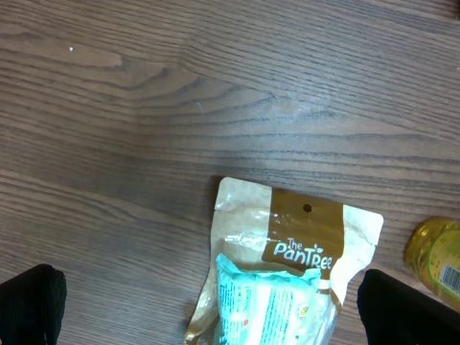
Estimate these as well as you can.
| the bottle left or right of hand | right |
| the bottle depth (from camera) | 0.233 m |
| required lateral move for the packet at (282, 230) | right |
| the packet at (282, 230) along-axis offset from the fingertips | 0.129 m |
